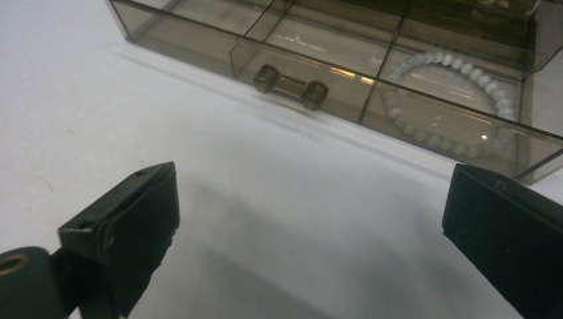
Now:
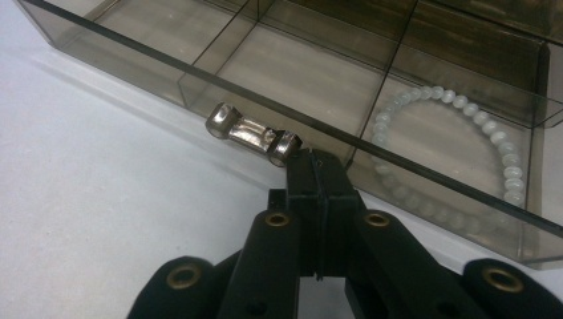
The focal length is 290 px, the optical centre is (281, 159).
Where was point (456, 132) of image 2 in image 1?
[455, 87]
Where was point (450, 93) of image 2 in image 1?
[449, 57]
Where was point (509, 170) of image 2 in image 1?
[502, 111]
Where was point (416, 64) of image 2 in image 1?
[418, 37]
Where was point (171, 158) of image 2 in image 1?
[223, 112]
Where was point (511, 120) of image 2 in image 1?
[505, 76]
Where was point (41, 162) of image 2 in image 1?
[127, 118]
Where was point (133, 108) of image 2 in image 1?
[191, 79]
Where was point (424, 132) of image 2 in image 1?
[427, 88]
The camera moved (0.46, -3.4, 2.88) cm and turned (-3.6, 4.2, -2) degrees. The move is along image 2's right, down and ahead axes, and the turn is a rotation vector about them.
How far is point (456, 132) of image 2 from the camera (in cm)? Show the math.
Match in image 1: (455, 87)
Lens distortion: small
With the camera's turn undone = (455, 87) rotated by (3.6, -4.2, 2) degrees = (432, 76)
Disparity in y = 76 − 132 = -56 px
Pixels from centre = 76 − 159 = -83 px
Depth = (focal length × move down − pixels from centre × move ahead) / disparity = (290 × (-3.4) − (-83) × 2.88) / (-56) = (-986 − (-239.04)) / (-56) = -746.96 / (-56) = 13.3 cm
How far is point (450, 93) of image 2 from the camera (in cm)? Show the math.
Match in image 1: (449, 57)
Lens distortion: small
With the camera's turn undone = (449, 57) rotated by (3.6, -4.2, 2) degrees = (429, 46)
Disparity in y = 46 − 93 = -47 px
Pixels from centre = 46 − 159 = -113 px
Depth = (focal length × move down − pixels from centre × move ahead) / disparity = (290 × (-3.4) − (-113) × 2.88) / (-47) = (-986 − (-325.44)) / (-47) = -660.56 / (-47) = 14.1 cm
